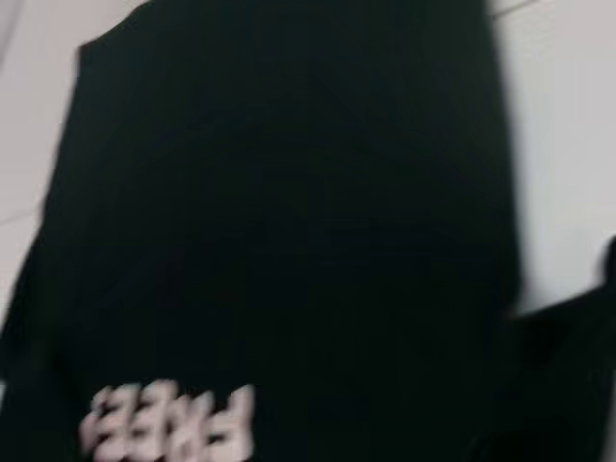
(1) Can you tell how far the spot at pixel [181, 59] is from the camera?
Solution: 58.2 cm
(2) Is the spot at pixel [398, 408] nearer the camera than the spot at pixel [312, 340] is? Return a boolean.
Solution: True
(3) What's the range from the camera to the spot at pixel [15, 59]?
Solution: 89.6 cm
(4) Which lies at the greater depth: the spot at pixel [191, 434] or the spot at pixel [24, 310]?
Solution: The spot at pixel [24, 310]
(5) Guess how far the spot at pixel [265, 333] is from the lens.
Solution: 37.9 cm
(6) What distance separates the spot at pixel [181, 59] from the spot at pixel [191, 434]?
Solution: 36.6 cm
